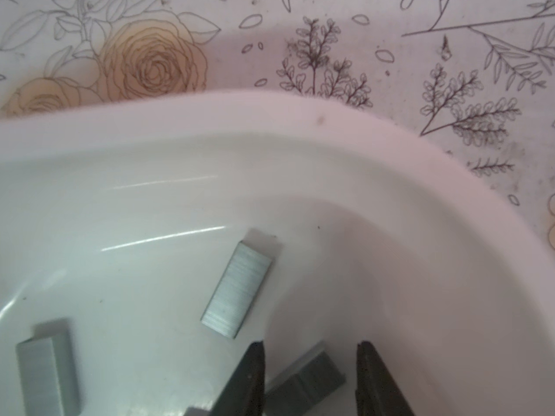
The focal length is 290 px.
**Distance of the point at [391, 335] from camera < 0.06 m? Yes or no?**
no

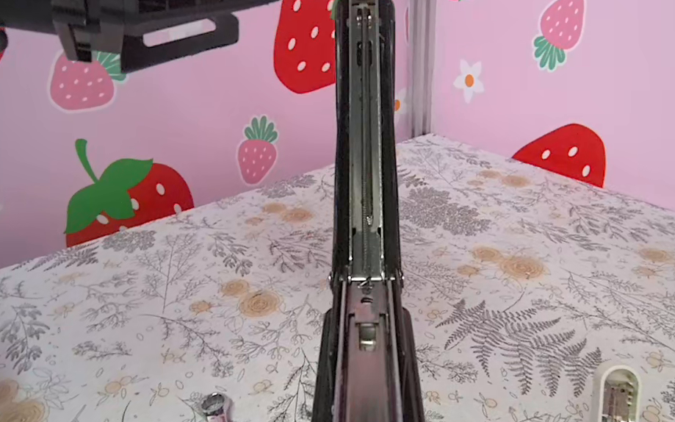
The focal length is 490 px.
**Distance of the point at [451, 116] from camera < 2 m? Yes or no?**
yes

